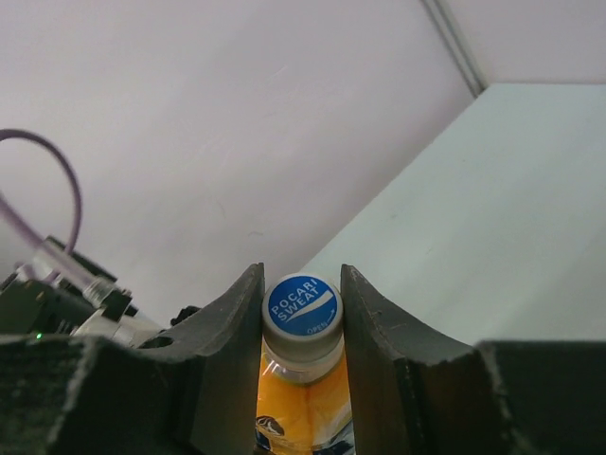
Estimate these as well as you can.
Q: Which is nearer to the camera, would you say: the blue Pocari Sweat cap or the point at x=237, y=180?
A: The blue Pocari Sweat cap
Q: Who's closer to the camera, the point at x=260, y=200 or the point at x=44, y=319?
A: The point at x=44, y=319
